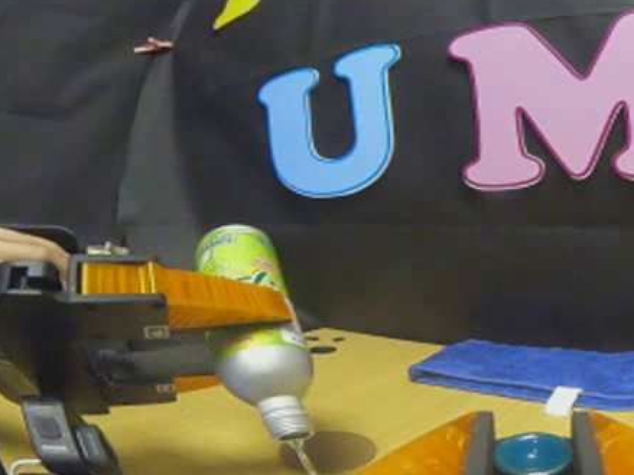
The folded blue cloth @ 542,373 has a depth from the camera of 0.47 metres.
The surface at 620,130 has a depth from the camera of 0.40 metres.
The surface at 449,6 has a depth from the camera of 0.52 metres.
